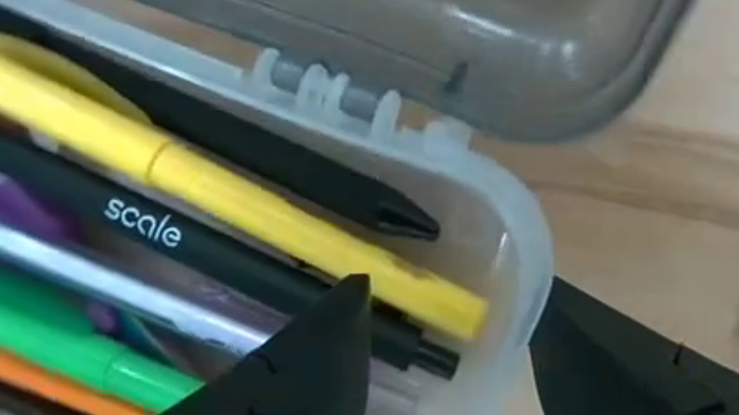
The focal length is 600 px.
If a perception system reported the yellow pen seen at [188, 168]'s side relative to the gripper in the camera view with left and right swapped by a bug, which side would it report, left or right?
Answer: right
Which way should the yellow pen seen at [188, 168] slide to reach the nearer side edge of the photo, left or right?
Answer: left
